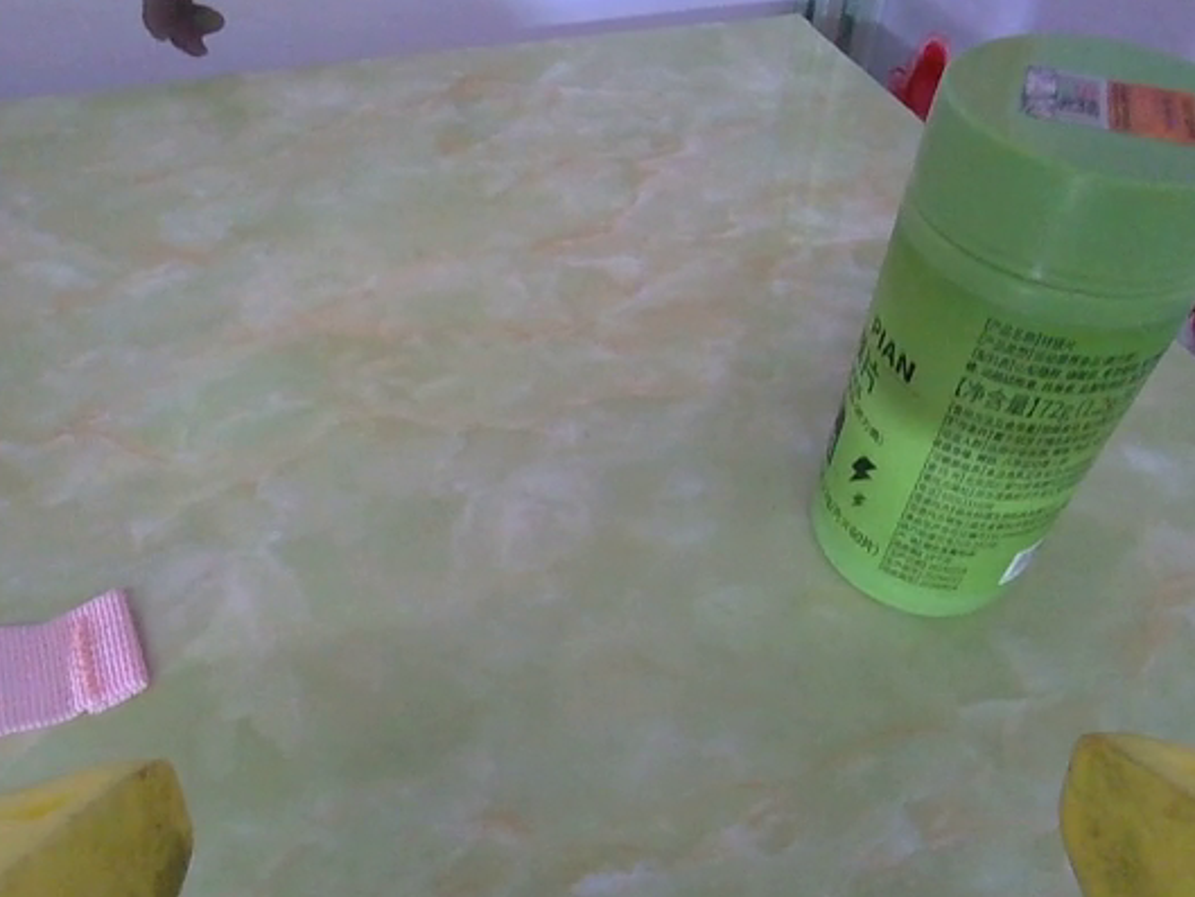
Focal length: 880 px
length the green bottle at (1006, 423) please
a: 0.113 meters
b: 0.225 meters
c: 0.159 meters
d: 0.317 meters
a
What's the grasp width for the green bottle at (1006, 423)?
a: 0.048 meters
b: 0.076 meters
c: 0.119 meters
a
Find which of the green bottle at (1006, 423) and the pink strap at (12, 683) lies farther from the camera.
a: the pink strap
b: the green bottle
a
